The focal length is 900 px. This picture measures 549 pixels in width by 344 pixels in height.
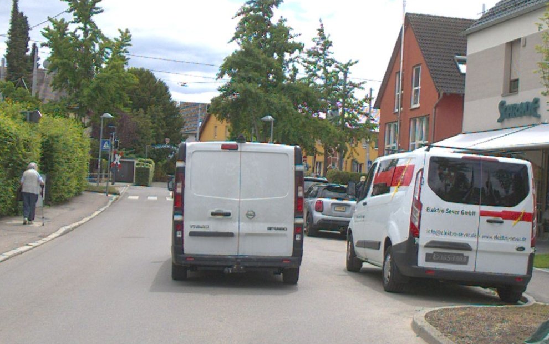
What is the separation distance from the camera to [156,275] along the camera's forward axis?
13343 millimetres

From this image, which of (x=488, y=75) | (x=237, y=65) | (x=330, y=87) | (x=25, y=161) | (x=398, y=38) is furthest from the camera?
(x=330, y=87)

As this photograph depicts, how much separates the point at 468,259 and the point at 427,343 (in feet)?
13.4

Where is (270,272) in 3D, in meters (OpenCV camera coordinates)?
(-0.06, 1.29, 12.05)

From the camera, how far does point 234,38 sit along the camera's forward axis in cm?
5336

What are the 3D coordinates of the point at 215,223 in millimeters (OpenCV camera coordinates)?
(-779, 656, 11907)

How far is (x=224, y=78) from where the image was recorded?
53.1 meters

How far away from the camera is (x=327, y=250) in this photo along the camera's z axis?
19.7 meters

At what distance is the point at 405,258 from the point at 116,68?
4278cm

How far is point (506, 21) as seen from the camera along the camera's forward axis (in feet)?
101

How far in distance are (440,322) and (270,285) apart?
397 cm

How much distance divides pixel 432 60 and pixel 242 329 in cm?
3720

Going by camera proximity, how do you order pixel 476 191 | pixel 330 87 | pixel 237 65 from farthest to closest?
1. pixel 330 87
2. pixel 237 65
3. pixel 476 191

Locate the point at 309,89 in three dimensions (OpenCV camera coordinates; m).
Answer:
(2.04, -4.61, 52.96)

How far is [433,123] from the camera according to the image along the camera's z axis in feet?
143

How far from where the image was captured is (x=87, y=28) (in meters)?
53.3

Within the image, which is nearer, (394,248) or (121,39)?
(394,248)

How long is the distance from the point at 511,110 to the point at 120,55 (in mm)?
31729

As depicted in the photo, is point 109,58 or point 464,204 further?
point 109,58

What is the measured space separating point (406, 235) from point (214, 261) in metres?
2.67

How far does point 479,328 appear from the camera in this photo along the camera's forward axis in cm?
869

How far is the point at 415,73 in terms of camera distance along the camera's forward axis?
4709cm

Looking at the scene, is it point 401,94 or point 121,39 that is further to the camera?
point 121,39
